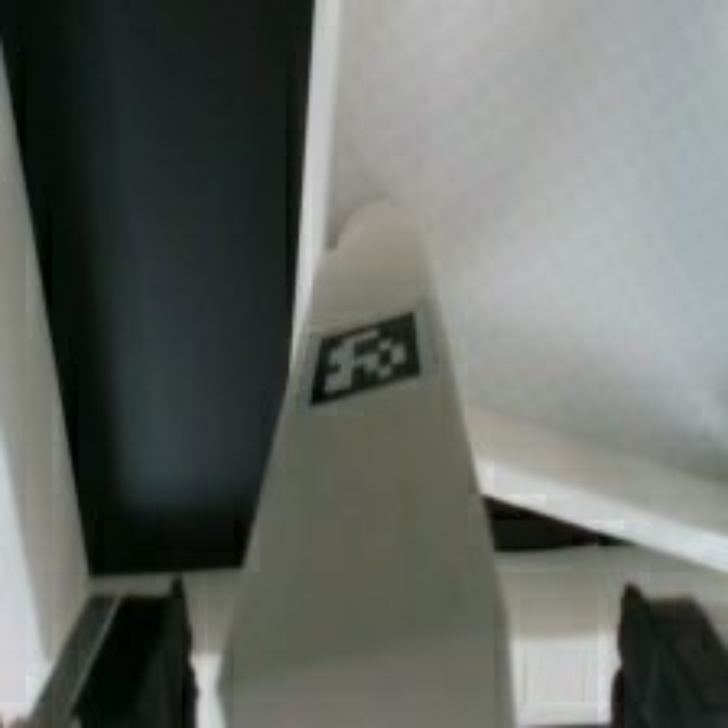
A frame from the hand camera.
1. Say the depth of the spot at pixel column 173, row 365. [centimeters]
Somewhere near 19.0 cm.
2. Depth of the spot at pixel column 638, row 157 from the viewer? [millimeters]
Close to 170 mm.
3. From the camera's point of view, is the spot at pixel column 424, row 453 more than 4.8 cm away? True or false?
true
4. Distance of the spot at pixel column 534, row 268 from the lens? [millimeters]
I'd say 178 mm.
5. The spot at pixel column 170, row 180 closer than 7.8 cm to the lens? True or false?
false
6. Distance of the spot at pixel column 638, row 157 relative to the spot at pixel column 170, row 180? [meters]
My estimate is 0.157 m.
